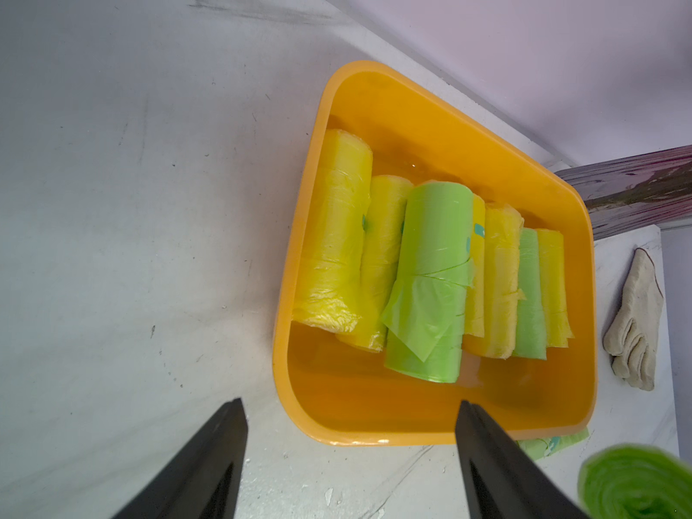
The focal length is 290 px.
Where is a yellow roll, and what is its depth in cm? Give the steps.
Pixel: (327, 293)
Edge pixels: (323, 328), (350, 134)
Size in pixels = √((350 - 323)² + (328 - 134)²) = 196 px
True size ≈ 13.2 cm
Distance from the camera = focal length × true size / size in pixels = 290 × 13.2 / 196 = 19.5 cm
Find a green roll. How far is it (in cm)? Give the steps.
Pixel: (532, 337)
Edge pixels: (529, 358), (537, 235)
Size in pixels = √((537 - 529)² + (358 - 235)²) = 123 px
True size ≈ 12.5 cm
Distance from the camera = focal length × true size / size in pixels = 290 × 12.5 / 123 = 29.5 cm
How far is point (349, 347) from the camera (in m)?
0.25
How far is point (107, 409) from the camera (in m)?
0.17
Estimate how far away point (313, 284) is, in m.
0.19
